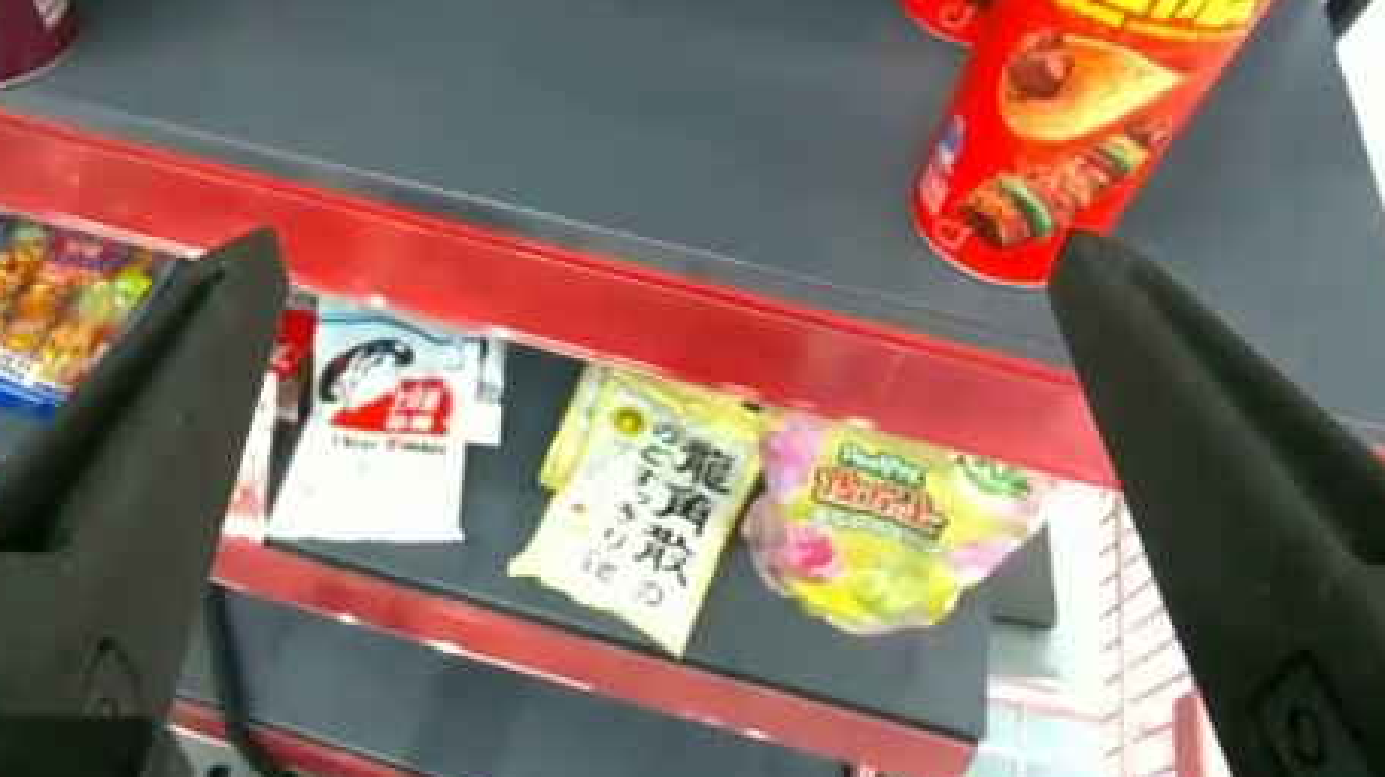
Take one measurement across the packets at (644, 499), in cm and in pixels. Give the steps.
Actual size ~ 14.6 cm
Edges: (549, 458), (730, 536)
Size in the image = sqrt((730 - 549)**2 + (536 - 458)**2) = 197 px
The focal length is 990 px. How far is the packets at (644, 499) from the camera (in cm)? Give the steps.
Distance = focal length * actual size / size in the image = 990 * 14.6 / 197 = 73.4 cm
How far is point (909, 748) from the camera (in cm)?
67.2
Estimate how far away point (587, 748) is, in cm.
102.4
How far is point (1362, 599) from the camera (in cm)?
7.2
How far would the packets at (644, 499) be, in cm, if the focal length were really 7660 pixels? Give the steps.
Distance = focal length * actual size / size in the image = 7660 * 14.6 / 197 = 567.7 cm
